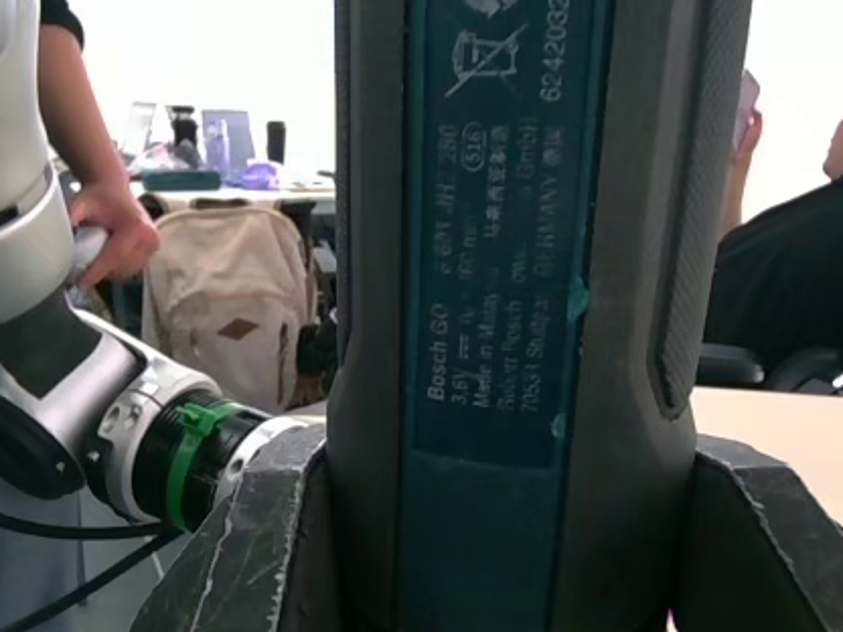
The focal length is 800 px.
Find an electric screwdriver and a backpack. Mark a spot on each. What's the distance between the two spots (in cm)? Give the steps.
Electric screwdriver: pixel (540, 65), depth ≈ 6.0 cm
Backpack: pixel (230, 288), depth ≈ 120.4 cm
Difference across the image ≈ 34.9 cm
Depth difference = 120.4 - 6.0 = 114.4 cm
Total distance = √(difference across the image² + depth difference²) = √(34.9² + 114.4²) = 119.6 cm
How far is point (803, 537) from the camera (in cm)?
6.6
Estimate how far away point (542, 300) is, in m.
0.065
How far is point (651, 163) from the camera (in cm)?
6.3
